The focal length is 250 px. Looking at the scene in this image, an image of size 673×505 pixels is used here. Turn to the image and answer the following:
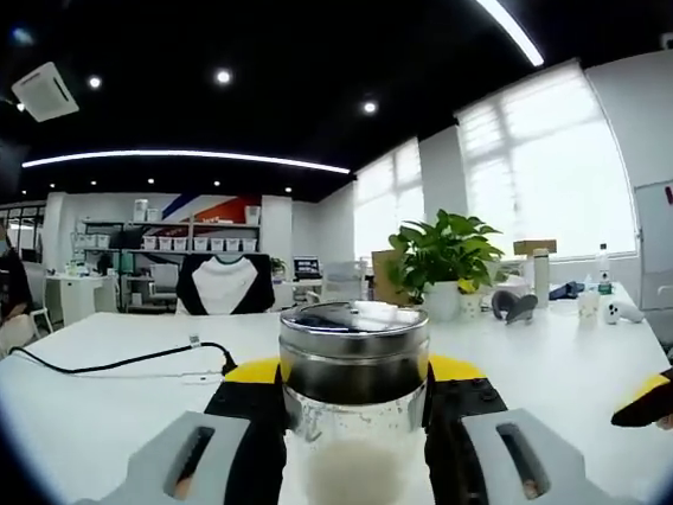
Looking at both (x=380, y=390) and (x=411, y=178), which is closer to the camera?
(x=380, y=390)

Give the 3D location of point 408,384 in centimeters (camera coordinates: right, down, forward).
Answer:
(2.4, 4.6, 7.4)

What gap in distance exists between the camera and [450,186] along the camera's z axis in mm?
2565

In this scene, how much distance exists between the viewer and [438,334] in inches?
23.44

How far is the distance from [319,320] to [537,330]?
672 mm

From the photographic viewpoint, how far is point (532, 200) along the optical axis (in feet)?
5.598

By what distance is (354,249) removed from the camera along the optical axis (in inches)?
176.59

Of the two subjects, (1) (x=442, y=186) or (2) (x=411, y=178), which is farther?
(2) (x=411, y=178)

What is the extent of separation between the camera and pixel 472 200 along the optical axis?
2.336 metres

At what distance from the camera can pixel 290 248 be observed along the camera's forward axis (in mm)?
5241

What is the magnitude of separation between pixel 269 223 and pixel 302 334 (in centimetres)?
528.3

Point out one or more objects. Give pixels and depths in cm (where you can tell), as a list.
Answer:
- white table [110,404]
- black cable [111,365]
- seasoning bottle [354,424]: 6.9 cm
- potted plant [440,259]: 70.9 cm

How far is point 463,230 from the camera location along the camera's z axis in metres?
0.717

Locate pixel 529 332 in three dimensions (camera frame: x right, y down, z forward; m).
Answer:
(0.480, 0.206, 0.466)

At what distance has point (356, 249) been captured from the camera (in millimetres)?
4454

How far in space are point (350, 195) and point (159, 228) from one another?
3989mm

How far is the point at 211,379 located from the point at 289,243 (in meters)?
4.999

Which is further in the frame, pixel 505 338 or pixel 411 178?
pixel 411 178
